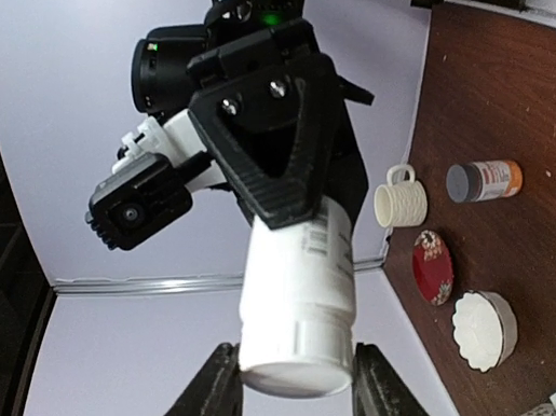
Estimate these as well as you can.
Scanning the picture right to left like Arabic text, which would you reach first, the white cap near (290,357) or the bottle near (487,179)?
the bottle
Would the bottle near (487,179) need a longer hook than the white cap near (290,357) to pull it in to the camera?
yes
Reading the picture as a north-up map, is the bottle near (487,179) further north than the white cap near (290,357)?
yes
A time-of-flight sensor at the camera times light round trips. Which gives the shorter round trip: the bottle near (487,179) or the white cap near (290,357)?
the white cap
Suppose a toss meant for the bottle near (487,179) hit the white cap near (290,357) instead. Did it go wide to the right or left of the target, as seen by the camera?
left
